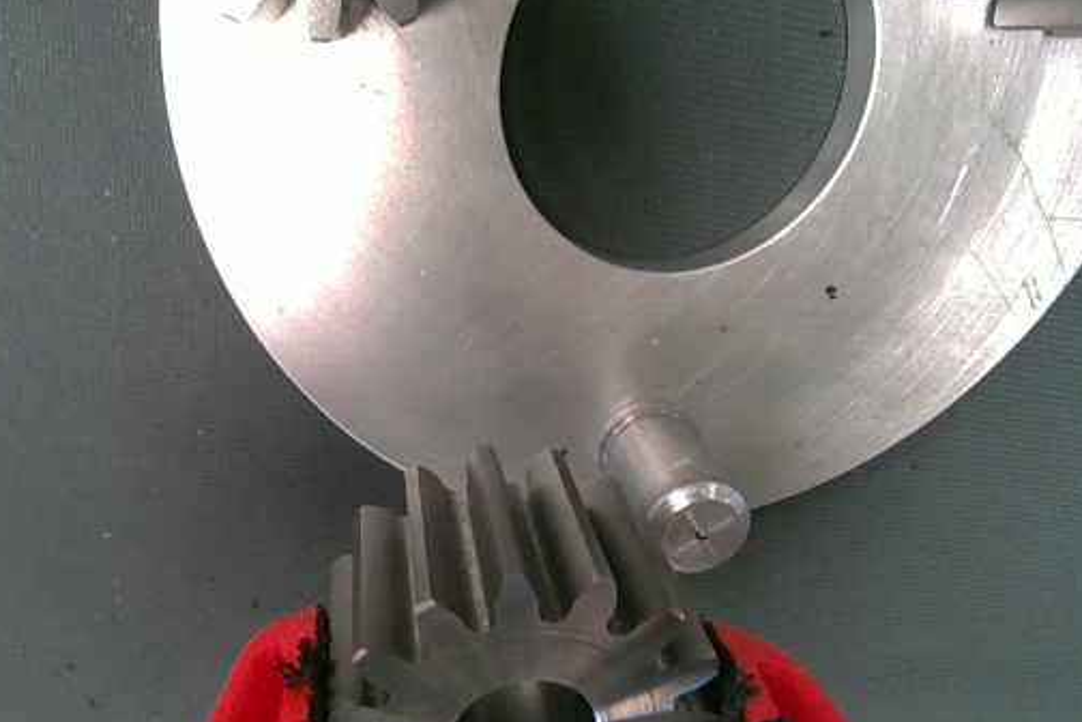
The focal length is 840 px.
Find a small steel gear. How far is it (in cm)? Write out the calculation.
Pixel: (522, 656)
Opposite edges: (333, 652), (713, 652)
Size in pixels = 713 - 333 = 380 px
Physical size ≈ 3.8 cm
Depth = focal length × physical size / size in pixels = 840 × 3.8 / 380 = 8.4 cm
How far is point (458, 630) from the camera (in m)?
0.079
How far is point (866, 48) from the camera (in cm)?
11.1
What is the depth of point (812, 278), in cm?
12.2
